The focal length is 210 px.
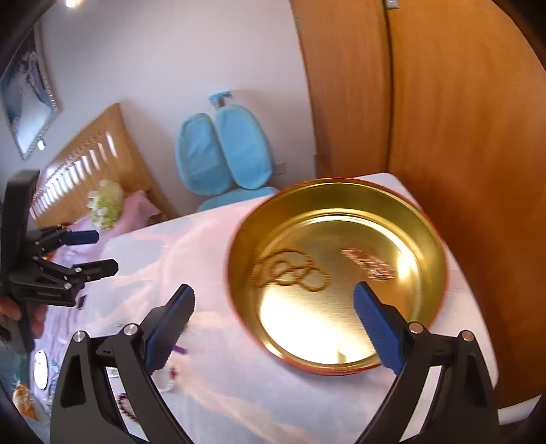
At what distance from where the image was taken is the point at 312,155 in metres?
1.286

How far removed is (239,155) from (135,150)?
28.62 inches

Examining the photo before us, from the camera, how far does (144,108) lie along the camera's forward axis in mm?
874

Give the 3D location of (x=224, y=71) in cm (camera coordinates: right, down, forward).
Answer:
(-26.1, -80.0, 83.6)

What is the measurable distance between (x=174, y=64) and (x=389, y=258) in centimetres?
122.6

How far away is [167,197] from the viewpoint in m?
1.345

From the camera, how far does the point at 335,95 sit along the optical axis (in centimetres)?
64.9

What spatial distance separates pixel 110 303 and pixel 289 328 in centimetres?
38.5

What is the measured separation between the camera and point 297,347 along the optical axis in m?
0.230

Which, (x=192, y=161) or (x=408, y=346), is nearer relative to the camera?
(x=408, y=346)

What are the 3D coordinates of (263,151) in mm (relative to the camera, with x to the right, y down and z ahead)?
(-49, -311, 831)

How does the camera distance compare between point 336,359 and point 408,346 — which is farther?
point 336,359

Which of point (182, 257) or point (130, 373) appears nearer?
point (130, 373)

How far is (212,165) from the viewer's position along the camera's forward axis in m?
0.889

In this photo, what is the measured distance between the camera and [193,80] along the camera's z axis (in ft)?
2.753

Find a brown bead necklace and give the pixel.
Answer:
(290,272)

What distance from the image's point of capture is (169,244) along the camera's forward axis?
40.8 cm

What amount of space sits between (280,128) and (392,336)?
1222 millimetres

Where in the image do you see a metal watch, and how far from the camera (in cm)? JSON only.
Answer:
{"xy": [370, 265], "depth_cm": 28.3}
